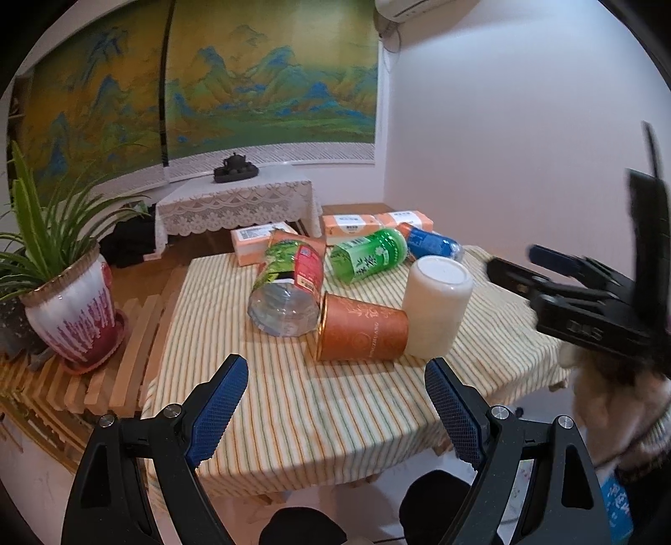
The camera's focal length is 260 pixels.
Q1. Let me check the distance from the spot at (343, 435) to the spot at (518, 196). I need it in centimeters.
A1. 106.1 centimetres.

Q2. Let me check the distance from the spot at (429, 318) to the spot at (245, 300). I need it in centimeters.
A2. 24.6 centimetres.

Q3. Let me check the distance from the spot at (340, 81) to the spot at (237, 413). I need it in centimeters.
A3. 190.5 centimetres.

